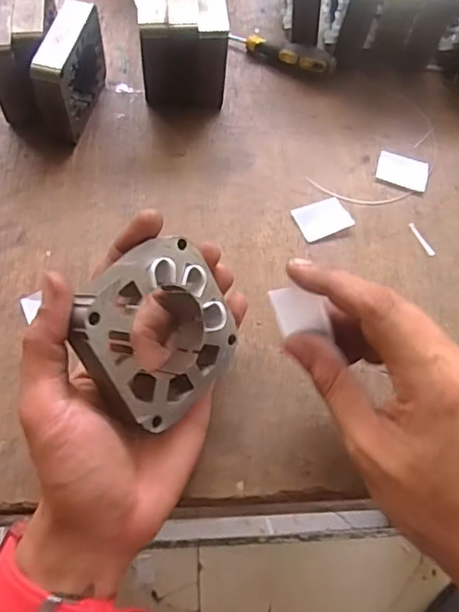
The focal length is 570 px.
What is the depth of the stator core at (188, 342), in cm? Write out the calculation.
Endpoints: (110, 264), (197, 400)
True size ~ 8.4 cm
Size in pixels = sqrt((197 - 110)**2 + (400 - 264)**2) = 161 px
Distance from the camera = focal length * true size / size in pixels = 570 * 8.4 / 161 = 29.7 cm
